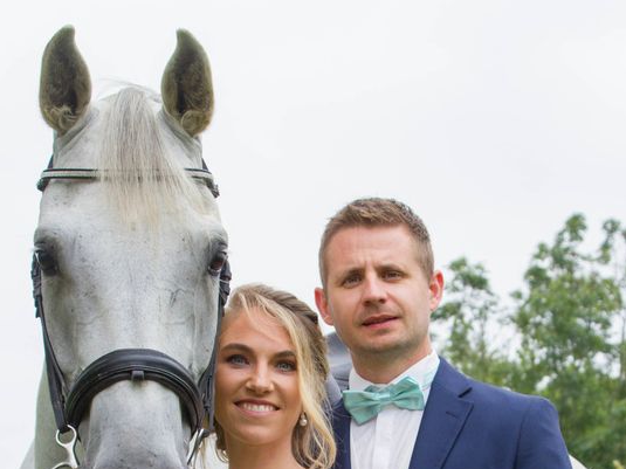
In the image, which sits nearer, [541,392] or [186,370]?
[186,370]

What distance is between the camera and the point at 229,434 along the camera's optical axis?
3.95 metres

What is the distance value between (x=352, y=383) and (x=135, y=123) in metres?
1.47

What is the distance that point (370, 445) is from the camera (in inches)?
161

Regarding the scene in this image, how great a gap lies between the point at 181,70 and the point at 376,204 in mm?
997

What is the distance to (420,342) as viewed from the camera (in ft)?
13.5

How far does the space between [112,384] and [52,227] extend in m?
0.65

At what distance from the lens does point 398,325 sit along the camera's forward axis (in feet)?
13.2

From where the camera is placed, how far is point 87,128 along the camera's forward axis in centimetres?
400

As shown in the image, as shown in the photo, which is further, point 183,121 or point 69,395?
point 183,121

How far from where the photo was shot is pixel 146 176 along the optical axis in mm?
3662

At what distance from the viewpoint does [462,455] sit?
3894 mm

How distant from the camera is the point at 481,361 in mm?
20770

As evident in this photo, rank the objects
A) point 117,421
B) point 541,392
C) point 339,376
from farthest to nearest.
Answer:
1. point 541,392
2. point 339,376
3. point 117,421

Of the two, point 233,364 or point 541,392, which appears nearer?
point 233,364

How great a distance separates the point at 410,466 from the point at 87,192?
1.63 meters

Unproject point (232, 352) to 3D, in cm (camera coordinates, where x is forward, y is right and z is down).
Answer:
(389, -32, 46)

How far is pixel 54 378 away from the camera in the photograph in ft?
11.8

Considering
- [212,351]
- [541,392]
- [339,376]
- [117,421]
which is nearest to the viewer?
[117,421]

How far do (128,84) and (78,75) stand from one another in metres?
0.31

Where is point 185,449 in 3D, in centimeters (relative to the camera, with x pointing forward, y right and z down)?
(331, -43, 72)

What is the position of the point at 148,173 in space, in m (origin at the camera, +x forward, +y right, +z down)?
(3.68, -0.61, -0.23)

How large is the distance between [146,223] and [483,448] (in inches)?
62.8
